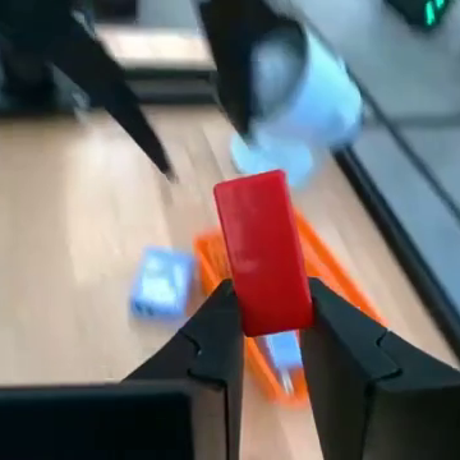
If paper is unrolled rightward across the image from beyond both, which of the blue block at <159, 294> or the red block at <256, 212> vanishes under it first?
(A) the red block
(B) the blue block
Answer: (B)
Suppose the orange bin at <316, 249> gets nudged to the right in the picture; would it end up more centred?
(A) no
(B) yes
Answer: (A)
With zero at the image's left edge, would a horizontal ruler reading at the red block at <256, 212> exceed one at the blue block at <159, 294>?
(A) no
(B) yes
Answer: (B)
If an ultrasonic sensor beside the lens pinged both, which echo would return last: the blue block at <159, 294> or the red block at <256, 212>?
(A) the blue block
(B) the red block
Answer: (A)
